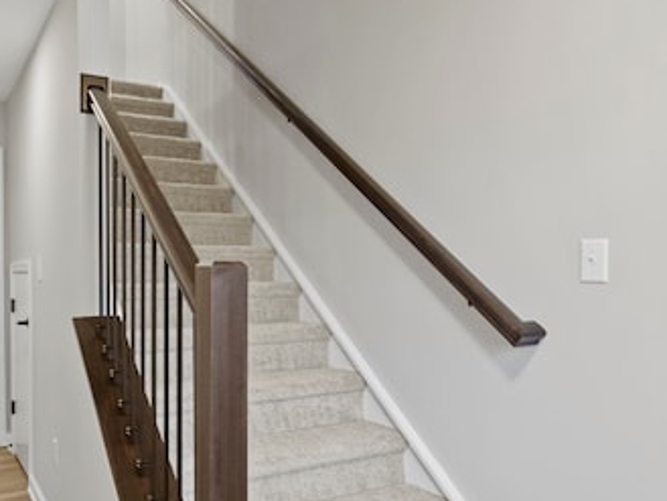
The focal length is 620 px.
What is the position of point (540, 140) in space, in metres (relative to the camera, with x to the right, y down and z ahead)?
(0.57, -0.30, 1.77)

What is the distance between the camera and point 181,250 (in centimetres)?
129

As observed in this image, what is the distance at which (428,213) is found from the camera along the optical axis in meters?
2.11

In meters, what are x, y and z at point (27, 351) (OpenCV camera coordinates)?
(-1.77, 0.59, 3.44)

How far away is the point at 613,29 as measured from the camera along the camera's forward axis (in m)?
1.61

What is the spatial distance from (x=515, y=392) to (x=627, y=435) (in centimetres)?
32

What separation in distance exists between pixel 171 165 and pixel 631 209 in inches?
92.7

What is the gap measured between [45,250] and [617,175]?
251cm

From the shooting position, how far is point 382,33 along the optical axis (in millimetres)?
2338

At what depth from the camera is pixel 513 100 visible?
1.85 metres

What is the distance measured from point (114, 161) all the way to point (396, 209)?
0.93 m

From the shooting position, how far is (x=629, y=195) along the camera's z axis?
1574mm

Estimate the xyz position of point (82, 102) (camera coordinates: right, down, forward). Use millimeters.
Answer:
(-932, -545, 2234)

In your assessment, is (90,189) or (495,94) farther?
(90,189)

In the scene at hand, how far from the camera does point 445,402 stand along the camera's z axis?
2.04m

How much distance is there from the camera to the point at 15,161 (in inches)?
150

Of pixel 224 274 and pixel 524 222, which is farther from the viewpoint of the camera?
pixel 524 222

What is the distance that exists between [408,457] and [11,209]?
3.21 meters

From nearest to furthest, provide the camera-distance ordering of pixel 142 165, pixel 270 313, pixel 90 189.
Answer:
pixel 142 165, pixel 90 189, pixel 270 313

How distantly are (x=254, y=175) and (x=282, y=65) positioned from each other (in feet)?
1.81

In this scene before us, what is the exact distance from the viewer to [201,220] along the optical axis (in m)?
2.95

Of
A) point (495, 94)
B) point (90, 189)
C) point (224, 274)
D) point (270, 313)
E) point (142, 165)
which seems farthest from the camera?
point (270, 313)
